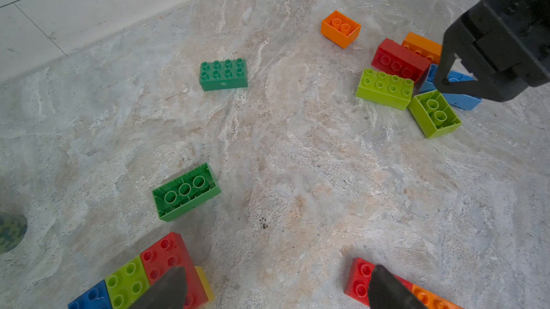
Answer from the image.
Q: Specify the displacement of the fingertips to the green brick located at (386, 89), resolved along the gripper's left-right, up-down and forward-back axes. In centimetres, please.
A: 13.3 centimetres to the right, then 1.5 centimetres up, then 21.6 centimetres forward
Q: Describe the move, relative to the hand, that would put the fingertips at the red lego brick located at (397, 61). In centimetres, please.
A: 15.0 centimetres to the right, then 4.3 centimetres up, then 23.8 centimetres forward
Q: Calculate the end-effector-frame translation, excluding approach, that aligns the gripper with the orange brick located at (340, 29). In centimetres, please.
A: 9.1 centimetres to the right, then 7.4 centimetres up
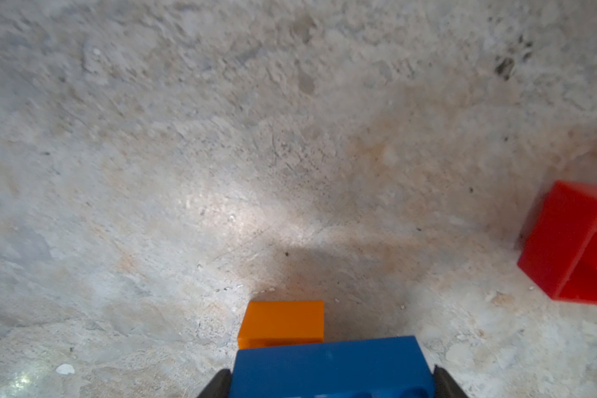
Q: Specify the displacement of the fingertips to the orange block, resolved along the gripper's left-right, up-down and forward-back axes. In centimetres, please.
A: 1.9 centimetres to the left, then 0.6 centimetres up, then 1.8 centimetres forward
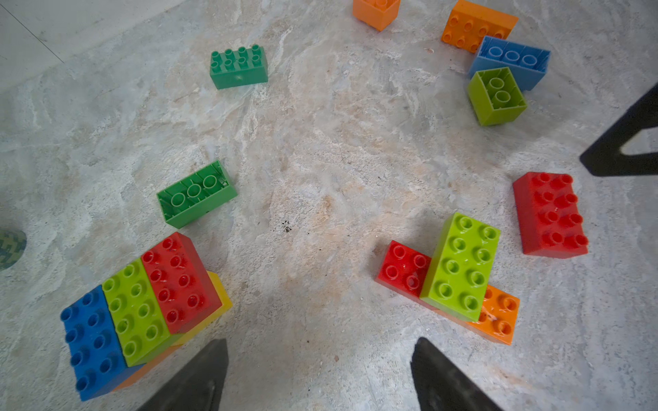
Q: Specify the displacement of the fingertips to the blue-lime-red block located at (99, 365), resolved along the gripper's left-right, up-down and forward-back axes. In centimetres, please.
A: 14.3 centimetres to the left, then 6.0 centimetres down, then 2.9 centimetres forward
